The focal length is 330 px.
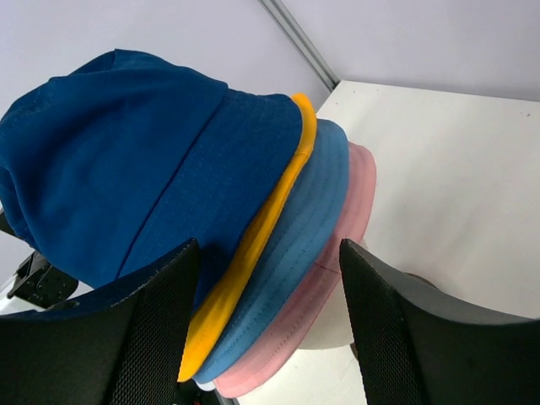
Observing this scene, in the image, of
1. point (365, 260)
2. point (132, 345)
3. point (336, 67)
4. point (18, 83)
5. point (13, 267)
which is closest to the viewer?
point (132, 345)

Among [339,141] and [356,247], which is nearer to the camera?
[356,247]

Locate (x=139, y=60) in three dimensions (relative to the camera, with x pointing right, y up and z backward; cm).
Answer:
(-8.2, 8.8, -20.0)

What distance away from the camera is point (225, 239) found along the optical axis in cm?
15.8

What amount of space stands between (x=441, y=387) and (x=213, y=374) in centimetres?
12.7

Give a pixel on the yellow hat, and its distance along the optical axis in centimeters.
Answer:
(253, 245), 15.7 centimeters

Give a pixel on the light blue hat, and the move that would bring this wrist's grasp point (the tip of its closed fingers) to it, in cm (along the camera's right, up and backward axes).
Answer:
(299, 240), offset (1.4, 0.0, -0.9)

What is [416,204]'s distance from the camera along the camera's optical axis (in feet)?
1.84

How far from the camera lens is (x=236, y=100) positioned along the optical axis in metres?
0.20

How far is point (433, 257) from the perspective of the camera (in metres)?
0.50

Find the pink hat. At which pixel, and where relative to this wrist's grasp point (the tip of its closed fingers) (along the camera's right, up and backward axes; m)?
(342, 223), offset (0.037, 0.007, -0.022)

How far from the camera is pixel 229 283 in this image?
0.16 metres

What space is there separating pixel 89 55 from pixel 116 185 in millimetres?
606

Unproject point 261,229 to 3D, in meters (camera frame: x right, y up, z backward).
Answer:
(-0.006, -0.012, -0.158)

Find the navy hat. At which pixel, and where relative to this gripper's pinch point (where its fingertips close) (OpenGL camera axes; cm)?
[126, 160], offset (-7.6, 4.0, -2.3)

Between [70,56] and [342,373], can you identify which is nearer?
[342,373]

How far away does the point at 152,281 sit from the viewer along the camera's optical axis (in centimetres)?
9.3

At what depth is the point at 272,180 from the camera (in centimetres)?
16.4

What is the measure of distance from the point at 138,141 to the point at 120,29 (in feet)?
1.99

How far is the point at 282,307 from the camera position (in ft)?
0.51

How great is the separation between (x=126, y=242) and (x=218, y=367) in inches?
3.03
